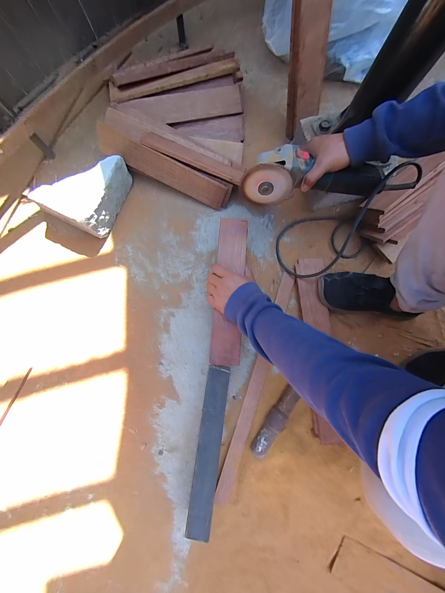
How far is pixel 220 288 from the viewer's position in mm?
455

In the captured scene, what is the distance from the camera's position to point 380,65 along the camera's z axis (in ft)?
1.20

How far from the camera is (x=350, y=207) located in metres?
0.60

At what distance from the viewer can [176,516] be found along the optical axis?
1.561 ft

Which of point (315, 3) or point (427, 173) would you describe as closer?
point (315, 3)

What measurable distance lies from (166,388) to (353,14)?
1028 mm

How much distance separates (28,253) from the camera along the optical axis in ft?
1.95

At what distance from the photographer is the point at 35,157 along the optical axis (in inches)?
24.03

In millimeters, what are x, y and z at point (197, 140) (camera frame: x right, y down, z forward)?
(-67, -424, 594)

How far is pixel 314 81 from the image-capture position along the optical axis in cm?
52.9

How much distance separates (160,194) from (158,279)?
0.25 metres

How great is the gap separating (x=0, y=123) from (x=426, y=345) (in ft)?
4.41

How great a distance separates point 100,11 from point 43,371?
1127mm

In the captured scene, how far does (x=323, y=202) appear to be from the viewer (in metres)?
0.56

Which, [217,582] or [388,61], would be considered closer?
[388,61]

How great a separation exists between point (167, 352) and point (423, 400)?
47.8 cm

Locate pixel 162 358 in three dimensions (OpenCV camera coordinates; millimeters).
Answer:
(-149, 154, 542)

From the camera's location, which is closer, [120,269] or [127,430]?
[127,430]

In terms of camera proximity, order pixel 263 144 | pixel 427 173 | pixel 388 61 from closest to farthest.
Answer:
pixel 388 61 < pixel 427 173 < pixel 263 144

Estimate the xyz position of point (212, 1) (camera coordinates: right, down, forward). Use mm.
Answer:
(-30, -886, 658)

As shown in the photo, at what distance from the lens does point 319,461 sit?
0.47 metres

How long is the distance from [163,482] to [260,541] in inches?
9.43

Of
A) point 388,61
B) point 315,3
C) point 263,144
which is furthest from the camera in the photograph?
point 263,144
